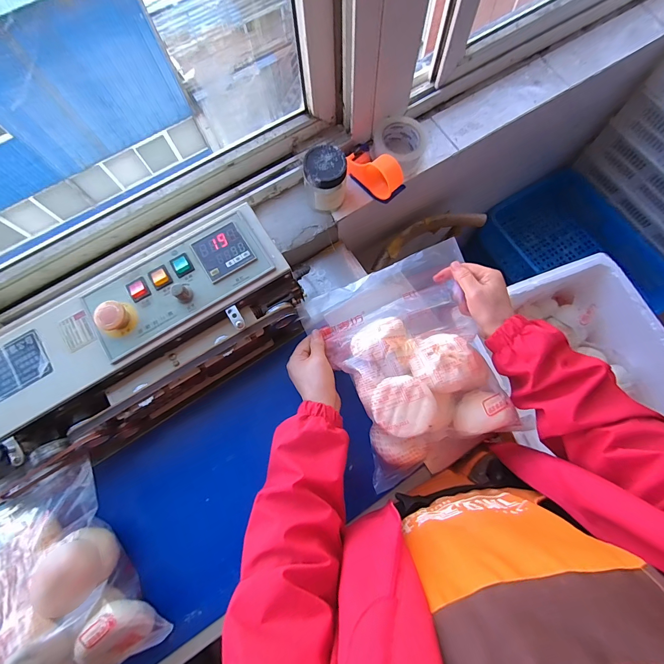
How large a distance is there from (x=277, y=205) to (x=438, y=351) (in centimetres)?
49.5

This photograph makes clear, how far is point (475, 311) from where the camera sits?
0.44m

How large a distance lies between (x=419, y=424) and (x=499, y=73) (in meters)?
0.91

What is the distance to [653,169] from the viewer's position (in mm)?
1071

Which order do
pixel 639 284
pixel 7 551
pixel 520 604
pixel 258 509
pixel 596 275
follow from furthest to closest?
pixel 639 284
pixel 596 275
pixel 7 551
pixel 258 509
pixel 520 604

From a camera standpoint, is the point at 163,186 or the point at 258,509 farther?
the point at 163,186

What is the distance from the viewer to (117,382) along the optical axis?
46.5 cm

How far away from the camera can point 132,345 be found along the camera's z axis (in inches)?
17.75

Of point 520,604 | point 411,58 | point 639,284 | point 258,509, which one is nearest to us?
point 520,604

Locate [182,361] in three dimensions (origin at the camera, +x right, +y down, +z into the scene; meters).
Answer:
(-0.213, 0.043, 0.475)

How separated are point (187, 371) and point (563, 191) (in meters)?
1.52

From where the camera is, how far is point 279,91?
2.056 ft

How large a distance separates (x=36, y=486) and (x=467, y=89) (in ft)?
3.77

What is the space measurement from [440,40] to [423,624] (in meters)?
0.93

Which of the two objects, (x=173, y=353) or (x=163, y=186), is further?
(x=163, y=186)

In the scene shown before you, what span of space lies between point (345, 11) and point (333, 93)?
6.09 inches

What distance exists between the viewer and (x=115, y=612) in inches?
15.78

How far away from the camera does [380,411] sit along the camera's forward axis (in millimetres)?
424

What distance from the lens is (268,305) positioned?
497 mm

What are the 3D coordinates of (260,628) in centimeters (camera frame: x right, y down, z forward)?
(-6.2, 25.6, 28.8)

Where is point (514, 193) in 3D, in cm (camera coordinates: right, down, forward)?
(75.6, -57.3, 138.2)

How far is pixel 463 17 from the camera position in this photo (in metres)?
0.63

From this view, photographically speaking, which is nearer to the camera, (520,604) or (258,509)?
(520,604)
